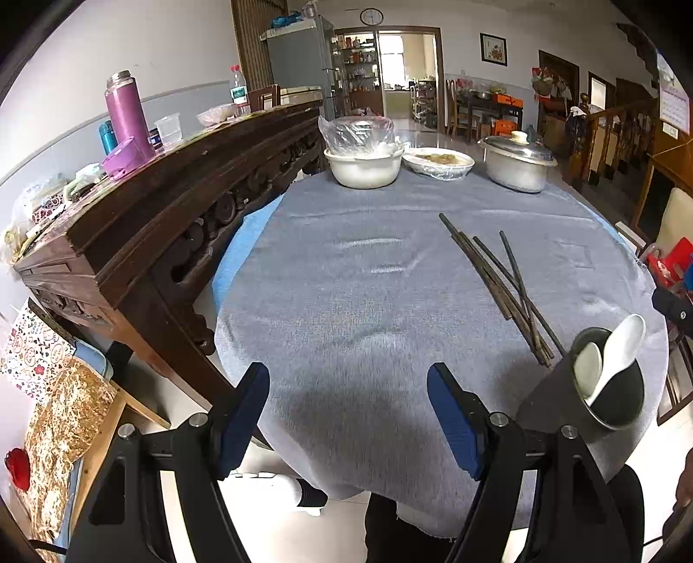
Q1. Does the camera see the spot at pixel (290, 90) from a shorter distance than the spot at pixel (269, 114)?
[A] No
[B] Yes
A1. A

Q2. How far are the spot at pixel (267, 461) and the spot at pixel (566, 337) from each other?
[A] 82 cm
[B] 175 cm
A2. A

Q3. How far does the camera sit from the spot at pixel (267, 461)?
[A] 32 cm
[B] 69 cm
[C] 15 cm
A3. B

